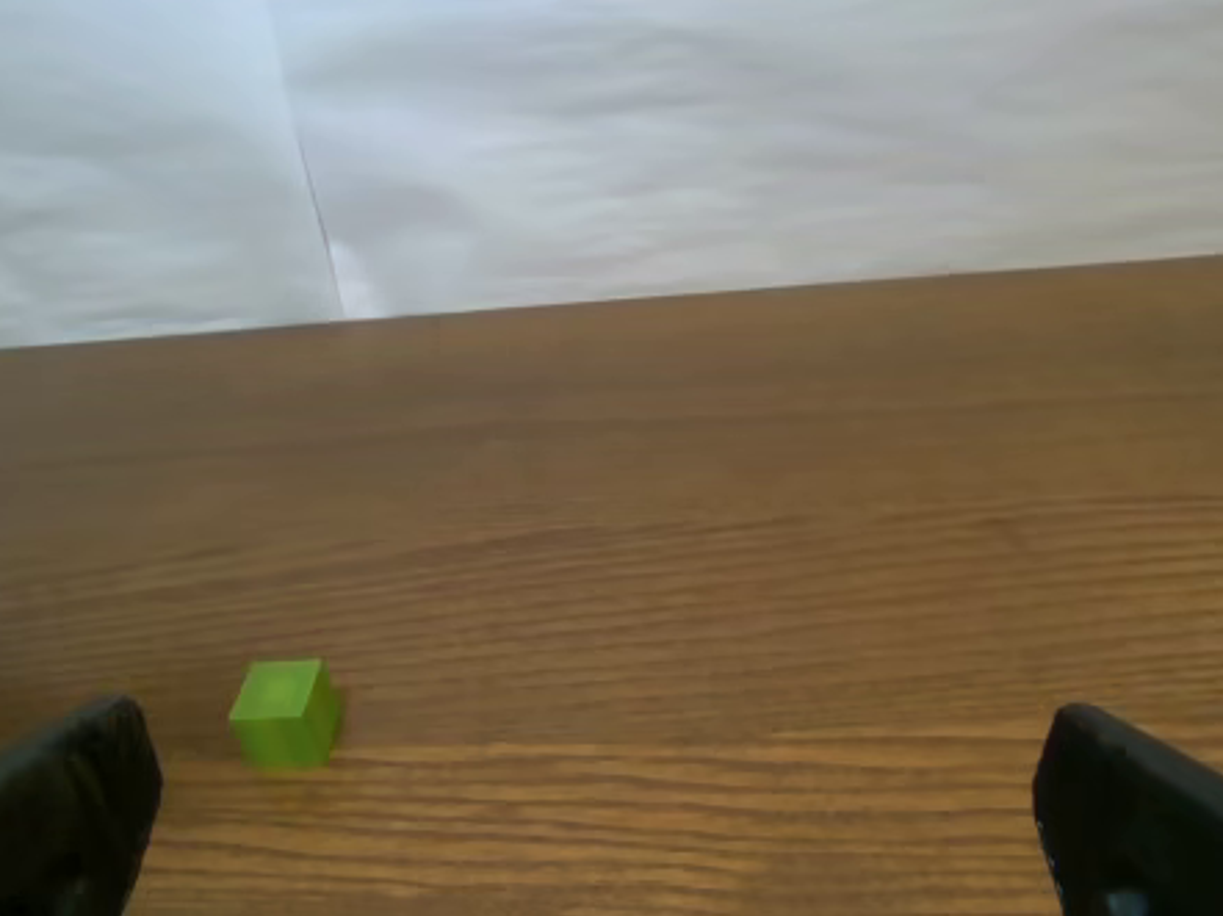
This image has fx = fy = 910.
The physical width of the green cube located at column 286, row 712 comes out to 3.6 cm.
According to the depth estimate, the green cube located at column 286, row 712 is 30.4 cm from the camera.
